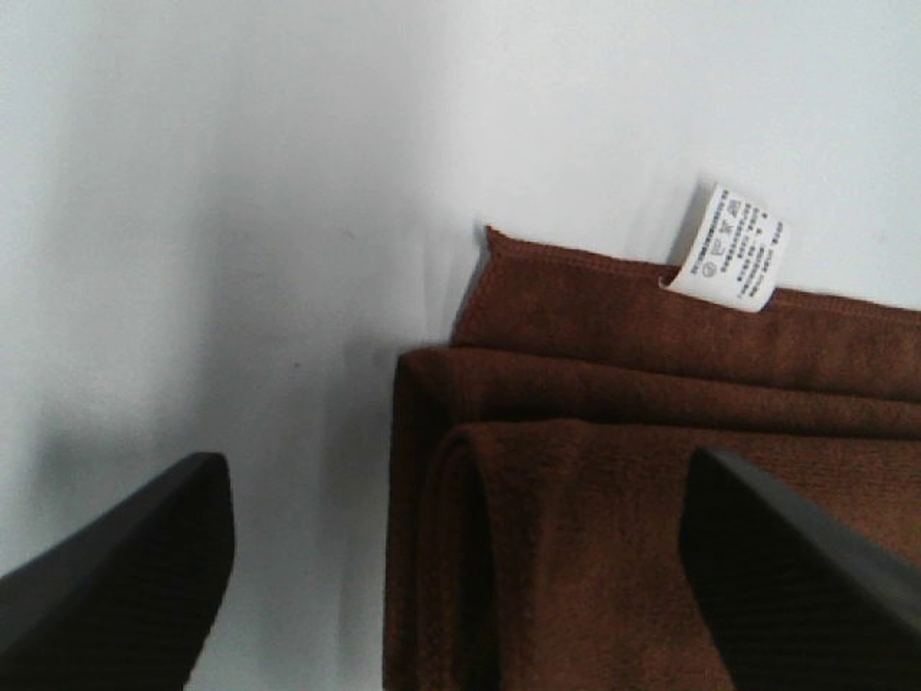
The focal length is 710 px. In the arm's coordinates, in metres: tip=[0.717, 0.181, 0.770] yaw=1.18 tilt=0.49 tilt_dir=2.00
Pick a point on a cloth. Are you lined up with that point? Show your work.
Cloth: pixel (549, 432)
Spot straight below the gripper: (388, 451)
Gap right in the picture ~ 0.023 m
Gap up in the picture ~ 0.008 m
Picture right, in the arm's axes = (cos(yaw), sin(yaw)) = (cos(1.18), sin(1.18)) = (0.381, 0.925)
Picture up, in the arm's axes = (-sin(yaw), cos(yaw)) = (-0.925, 0.381)
Move = gap right * picture right + gap up * picture up = 0.023 * (0.381, 0.925) + 0.008 * (-0.925, 0.381) = (0.001, 0.024) m
Goal = tip + move = (0.717, 0.181) + (0.001, 0.024) = (0.718, 0.205) m
Distance to move = sqrt(0.001**2 + 0.024**2) = 0.024 m
Lined up (within 0.02 m)? 0.024 >= 0.02, so no
